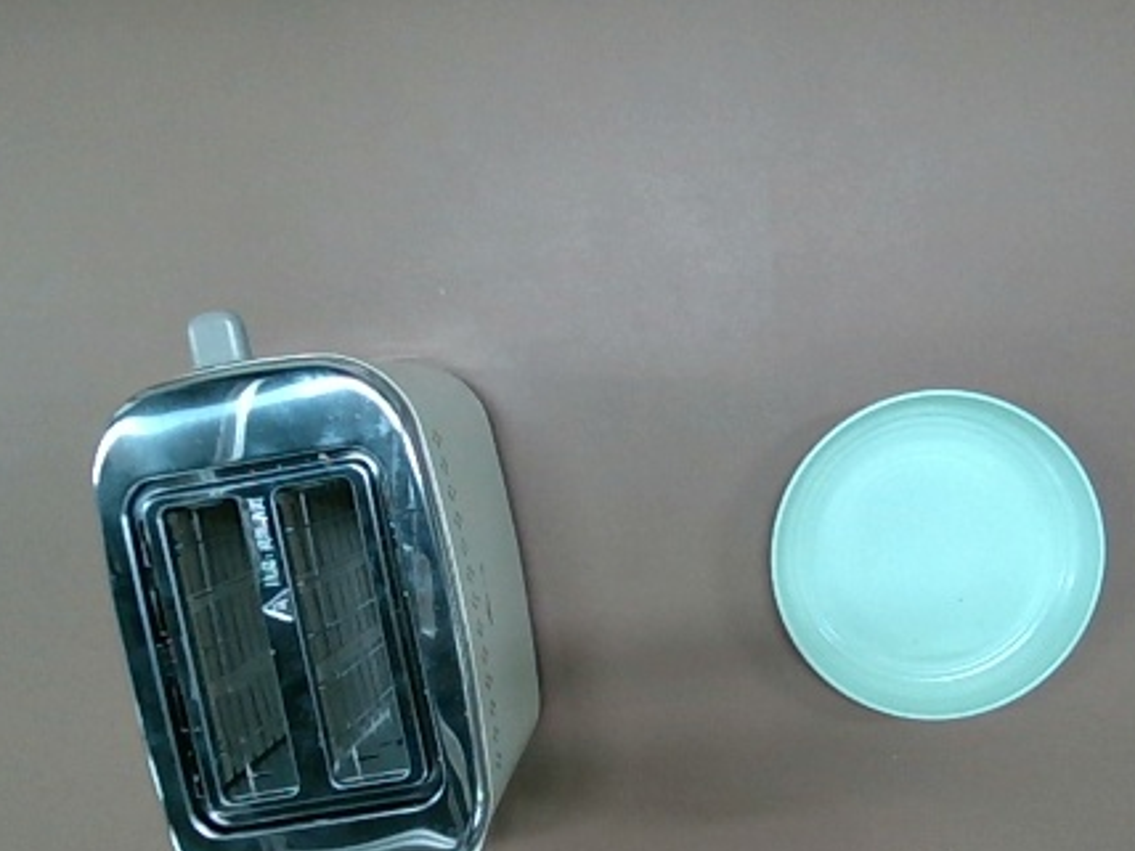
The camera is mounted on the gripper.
Q: From where this photo was taken, how far away is the pale green plate at pixel (940, 550)? A rough figure will do. Use a full sentence.
A: The pale green plate at pixel (940, 550) lies at roughly 62 centimetres from the camera.
Q: the pale green plate at pixel (940, 550) how wide
A rough figure will do. Use a full sentence.
A: Edge to edge, the pale green plate at pixel (940, 550) spans 20 centimetres.
Q: Find the depth of the toaster at pixel (314, 566). A rough figure will do. Use a full sentence.
A: In camera coordinates, the toaster at pixel (314, 566) has a depth of 47 centimetres.
